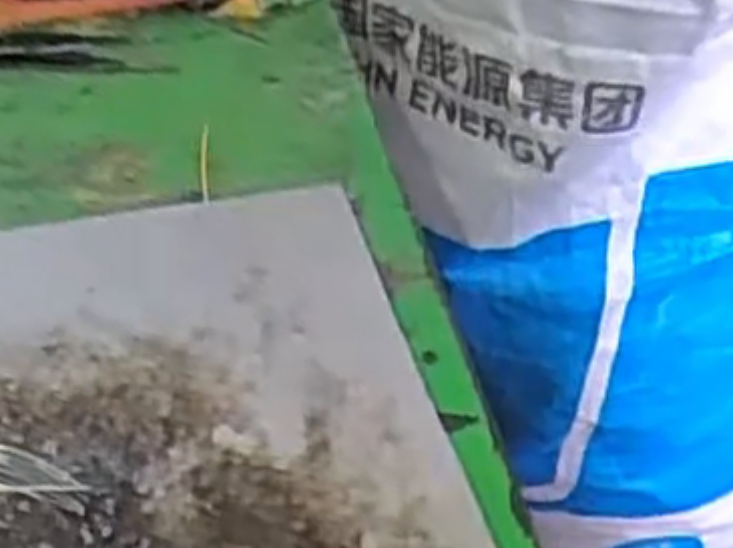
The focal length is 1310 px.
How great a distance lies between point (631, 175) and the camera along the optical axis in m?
0.69

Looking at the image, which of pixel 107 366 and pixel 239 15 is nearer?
pixel 107 366

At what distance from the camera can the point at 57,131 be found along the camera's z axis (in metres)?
0.52

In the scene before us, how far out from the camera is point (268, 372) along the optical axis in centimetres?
39.3

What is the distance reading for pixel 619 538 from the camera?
873mm

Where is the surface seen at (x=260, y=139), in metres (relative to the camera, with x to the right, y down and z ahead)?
(-0.041, -0.052, 0.511)

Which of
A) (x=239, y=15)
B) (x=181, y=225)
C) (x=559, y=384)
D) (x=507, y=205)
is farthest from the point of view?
(x=559, y=384)

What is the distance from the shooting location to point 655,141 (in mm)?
669

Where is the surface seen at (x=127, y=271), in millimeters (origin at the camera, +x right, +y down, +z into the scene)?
(-78, -1, 428)

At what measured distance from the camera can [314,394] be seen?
38.5 centimetres

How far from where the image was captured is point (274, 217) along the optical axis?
0.45 m

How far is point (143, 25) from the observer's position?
0.58 meters

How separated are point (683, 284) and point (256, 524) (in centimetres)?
42.6

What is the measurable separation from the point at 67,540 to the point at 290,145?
21.0 centimetres

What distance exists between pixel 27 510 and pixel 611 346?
0.44 metres

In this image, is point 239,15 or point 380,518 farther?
point 239,15

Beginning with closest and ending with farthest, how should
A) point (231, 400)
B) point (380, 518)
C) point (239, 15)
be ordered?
point (380, 518) < point (231, 400) < point (239, 15)

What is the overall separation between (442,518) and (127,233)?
16.0 centimetres

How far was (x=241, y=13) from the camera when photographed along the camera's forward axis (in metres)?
0.58

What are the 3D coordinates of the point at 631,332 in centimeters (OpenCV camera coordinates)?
(14.6, 3.3, 73.1)

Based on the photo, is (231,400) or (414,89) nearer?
(231,400)

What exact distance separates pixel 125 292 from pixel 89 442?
0.217 ft

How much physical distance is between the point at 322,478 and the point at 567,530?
0.55 meters
